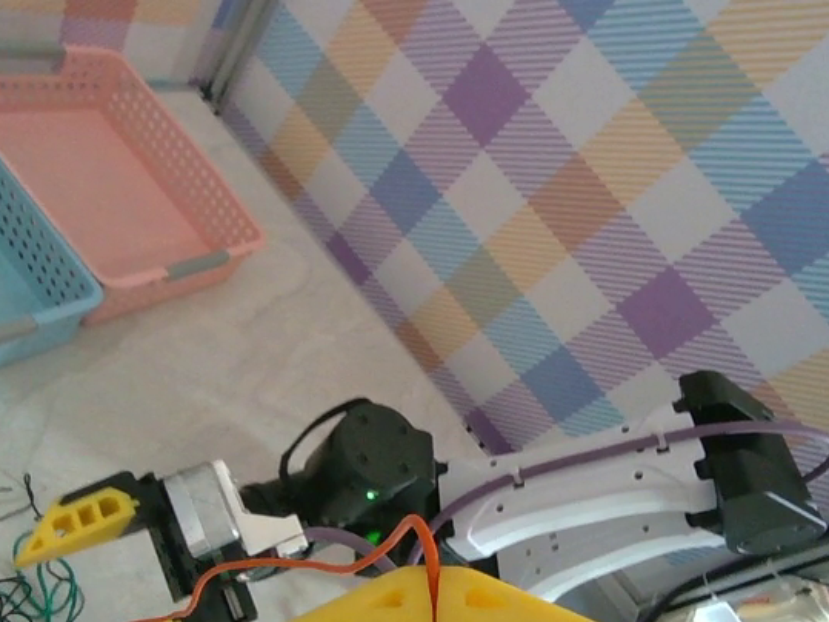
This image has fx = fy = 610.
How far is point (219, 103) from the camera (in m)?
0.937
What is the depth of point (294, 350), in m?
0.740
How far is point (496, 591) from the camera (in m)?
0.081
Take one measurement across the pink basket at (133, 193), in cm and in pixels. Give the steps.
True span ≈ 29.5 cm
Edges: (40, 48), (183, 293)
Span in pixels = √((183 - 40)² + (293 - 48)²) = 284 px
